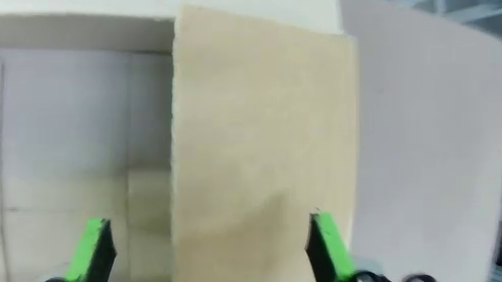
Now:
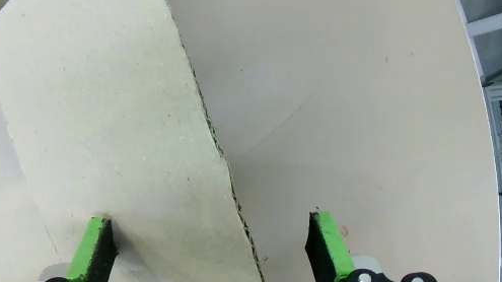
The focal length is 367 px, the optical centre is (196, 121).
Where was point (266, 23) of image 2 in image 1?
[422, 108]
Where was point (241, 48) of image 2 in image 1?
[406, 120]
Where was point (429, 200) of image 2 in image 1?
[457, 268]
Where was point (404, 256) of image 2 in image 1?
out of view
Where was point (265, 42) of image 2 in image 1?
[418, 121]
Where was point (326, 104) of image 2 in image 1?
[433, 180]
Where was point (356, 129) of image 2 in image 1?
[441, 204]
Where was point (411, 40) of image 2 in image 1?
[482, 152]
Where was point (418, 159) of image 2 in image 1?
[461, 237]
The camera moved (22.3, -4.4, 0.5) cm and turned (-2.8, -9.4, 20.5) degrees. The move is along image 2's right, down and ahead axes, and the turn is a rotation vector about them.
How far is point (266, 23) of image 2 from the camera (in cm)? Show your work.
Match in image 1: (422, 108)
Lens distortion: too large to triangulate
Estimated depth ~ 30.2 cm
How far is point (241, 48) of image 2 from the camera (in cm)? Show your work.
Match in image 1: (406, 120)
Lens distortion: too large to triangulate
Estimated depth ~ 30.0 cm
